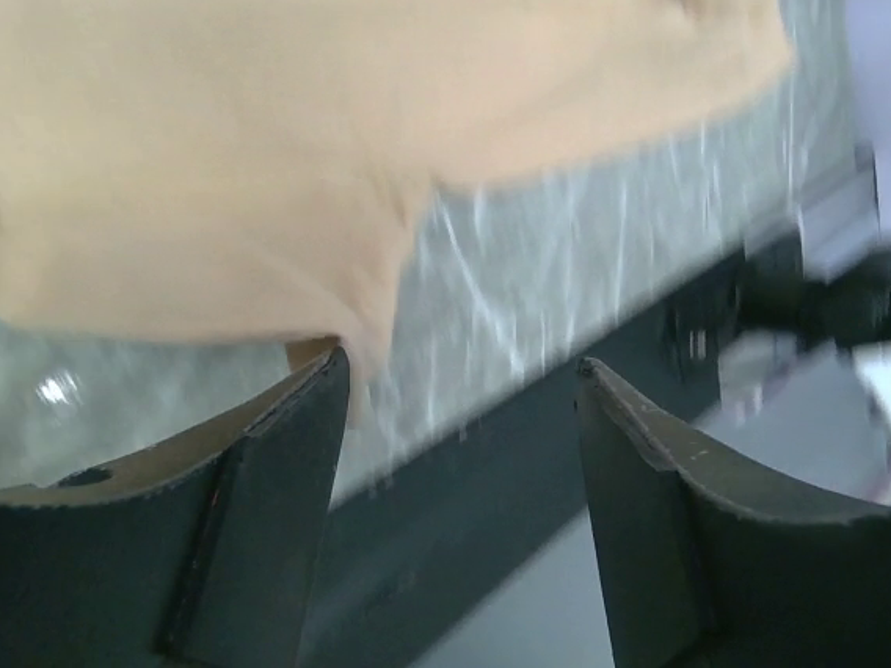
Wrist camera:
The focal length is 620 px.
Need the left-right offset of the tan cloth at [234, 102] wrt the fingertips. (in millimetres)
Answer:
108 millimeters to the left
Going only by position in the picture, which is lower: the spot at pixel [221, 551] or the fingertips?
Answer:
the spot at pixel [221, 551]
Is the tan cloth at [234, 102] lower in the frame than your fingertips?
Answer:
no
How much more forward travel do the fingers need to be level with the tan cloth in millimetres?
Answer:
156 millimeters
